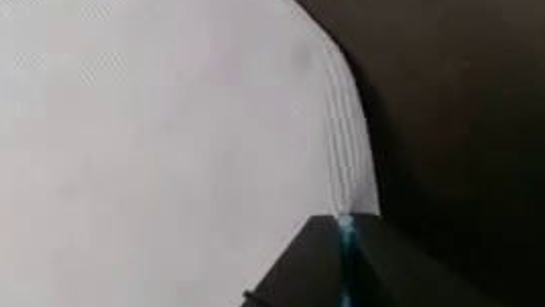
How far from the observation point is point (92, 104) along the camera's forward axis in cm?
15.0

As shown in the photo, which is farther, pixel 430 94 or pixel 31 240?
pixel 31 240

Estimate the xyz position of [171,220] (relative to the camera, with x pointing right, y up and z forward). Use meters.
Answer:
(-0.022, -0.015, 0.145)

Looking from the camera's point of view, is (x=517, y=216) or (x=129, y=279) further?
(x=129, y=279)

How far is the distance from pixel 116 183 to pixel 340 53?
0.06m

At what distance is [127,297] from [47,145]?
4.0cm

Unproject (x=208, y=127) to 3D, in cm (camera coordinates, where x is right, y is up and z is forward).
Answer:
(-1.4, 0.6, 14.1)

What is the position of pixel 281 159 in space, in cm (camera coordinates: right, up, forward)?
(0.2, -0.1, 13.6)

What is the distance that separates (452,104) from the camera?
0.12 metres

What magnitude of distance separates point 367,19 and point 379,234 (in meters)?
0.05

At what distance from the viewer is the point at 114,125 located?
149mm

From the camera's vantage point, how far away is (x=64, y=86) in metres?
0.15

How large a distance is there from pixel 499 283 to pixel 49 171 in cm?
10.2

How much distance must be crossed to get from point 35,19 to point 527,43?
0.357 feet

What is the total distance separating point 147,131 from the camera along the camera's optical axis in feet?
0.48

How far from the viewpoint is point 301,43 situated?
132 mm

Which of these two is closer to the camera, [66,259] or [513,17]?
[513,17]

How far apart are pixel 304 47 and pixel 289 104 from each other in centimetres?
1.2

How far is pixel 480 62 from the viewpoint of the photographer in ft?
0.40

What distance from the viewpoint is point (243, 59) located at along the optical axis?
0.14m

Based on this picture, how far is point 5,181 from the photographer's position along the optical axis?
0.16 m
